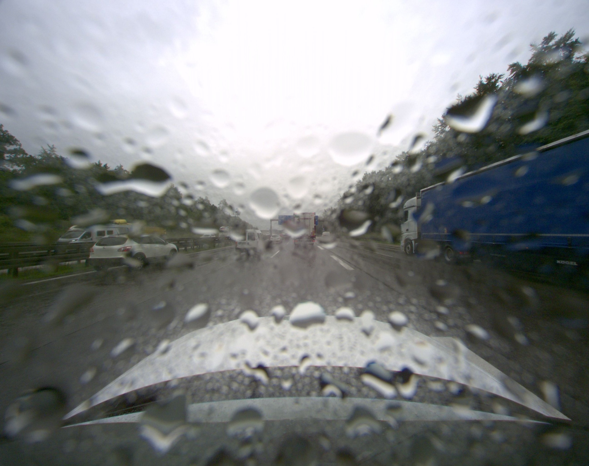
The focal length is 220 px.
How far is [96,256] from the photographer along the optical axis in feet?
28.7

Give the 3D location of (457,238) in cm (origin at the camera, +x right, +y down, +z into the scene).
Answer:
(693, 30, 961)

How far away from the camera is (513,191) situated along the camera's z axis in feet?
23.5

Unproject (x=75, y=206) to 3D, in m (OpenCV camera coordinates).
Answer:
(-44.71, -5.02, 44.23)

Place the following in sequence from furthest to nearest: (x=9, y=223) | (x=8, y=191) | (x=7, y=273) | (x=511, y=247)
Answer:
(x=8, y=191)
(x=9, y=223)
(x=7, y=273)
(x=511, y=247)

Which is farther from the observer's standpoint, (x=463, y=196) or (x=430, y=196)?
(x=430, y=196)

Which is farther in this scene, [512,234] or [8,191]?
[8,191]

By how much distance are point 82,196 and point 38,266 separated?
57.3 meters

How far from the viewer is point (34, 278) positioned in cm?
835

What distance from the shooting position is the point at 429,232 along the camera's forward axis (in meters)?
12.0

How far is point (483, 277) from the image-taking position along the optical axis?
7.35 m

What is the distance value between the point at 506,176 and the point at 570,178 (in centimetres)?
185

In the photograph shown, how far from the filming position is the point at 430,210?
11.8 metres

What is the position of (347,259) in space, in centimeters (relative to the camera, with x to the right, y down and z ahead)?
(278, 155, 1247)

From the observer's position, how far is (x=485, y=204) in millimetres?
8261

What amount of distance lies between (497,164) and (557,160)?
1.83 m

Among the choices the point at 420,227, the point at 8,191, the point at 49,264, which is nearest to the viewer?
the point at 49,264

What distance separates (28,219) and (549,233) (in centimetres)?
5914

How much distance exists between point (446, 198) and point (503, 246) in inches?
131

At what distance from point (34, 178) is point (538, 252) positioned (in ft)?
223

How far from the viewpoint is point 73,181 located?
4819cm

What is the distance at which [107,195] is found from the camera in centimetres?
5497

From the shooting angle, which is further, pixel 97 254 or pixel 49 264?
pixel 49 264
